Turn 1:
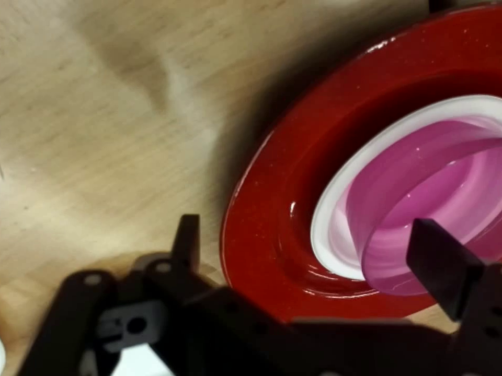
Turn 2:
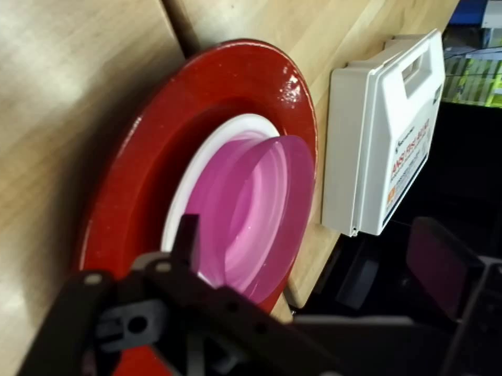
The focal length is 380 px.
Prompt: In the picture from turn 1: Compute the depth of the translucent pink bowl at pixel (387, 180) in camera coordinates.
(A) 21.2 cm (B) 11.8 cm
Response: (A) 21.2 cm

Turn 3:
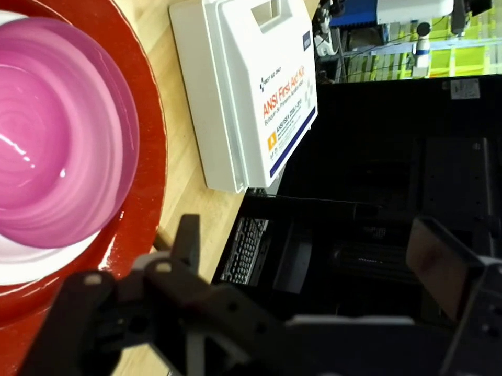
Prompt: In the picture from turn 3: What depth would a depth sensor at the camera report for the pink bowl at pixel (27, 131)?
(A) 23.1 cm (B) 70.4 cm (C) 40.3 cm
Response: (A) 23.1 cm

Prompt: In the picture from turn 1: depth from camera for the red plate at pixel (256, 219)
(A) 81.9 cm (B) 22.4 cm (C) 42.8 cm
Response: (B) 22.4 cm

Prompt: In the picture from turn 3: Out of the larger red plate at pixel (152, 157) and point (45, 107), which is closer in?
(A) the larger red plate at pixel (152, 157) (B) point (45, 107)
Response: (B) point (45, 107)

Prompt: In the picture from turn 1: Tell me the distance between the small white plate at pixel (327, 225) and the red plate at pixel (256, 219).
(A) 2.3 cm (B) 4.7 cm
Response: (B) 4.7 cm

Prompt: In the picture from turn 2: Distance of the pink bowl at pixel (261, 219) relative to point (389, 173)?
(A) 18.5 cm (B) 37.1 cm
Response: (A) 18.5 cm

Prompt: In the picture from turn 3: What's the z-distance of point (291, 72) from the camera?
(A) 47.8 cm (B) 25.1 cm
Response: (A) 47.8 cm

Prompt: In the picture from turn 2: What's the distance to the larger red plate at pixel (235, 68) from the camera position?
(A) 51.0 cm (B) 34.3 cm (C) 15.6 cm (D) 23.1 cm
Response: (D) 23.1 cm

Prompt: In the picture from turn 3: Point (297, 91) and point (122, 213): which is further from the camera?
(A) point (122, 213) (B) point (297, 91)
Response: (B) point (297, 91)

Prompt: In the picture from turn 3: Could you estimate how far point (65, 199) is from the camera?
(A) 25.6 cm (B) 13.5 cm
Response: (A) 25.6 cm

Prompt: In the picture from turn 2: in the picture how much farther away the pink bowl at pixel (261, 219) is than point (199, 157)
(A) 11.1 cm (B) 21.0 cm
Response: (A) 11.1 cm

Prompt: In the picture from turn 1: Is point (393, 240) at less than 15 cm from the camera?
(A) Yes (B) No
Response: (B) No

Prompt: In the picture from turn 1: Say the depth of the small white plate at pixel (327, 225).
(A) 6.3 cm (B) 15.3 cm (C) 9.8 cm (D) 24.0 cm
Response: (D) 24.0 cm

